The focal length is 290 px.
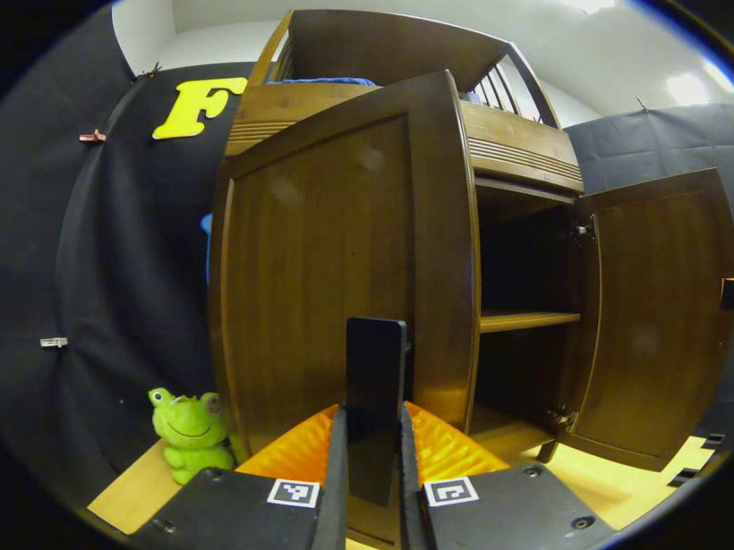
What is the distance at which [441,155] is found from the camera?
0.440ft

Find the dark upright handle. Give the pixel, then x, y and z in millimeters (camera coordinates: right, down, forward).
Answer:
(376, 397), at (4, 61, 115)

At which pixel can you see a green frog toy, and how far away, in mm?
(189, 433), 348 mm

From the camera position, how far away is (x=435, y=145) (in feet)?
0.448

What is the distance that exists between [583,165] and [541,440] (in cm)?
134.9

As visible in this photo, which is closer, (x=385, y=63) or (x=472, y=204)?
(x=472, y=204)

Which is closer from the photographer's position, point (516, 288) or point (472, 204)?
point (472, 204)

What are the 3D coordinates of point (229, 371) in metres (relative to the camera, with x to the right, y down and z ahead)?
(-0.143, 0.115, 0.260)

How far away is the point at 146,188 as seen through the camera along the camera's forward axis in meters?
0.613

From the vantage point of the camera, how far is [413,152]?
145 mm

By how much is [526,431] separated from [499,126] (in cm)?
65.2

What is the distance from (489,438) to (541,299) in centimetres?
33.8

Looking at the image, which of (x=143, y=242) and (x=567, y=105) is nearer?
(x=143, y=242)

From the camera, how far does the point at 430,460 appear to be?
80mm

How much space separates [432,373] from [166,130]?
100.7 centimetres

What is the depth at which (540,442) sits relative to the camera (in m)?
0.390

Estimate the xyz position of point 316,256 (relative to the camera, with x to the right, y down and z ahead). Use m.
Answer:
(-0.033, -0.014, 0.184)

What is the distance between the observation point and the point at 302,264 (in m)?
0.191

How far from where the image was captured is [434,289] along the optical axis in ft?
0.443
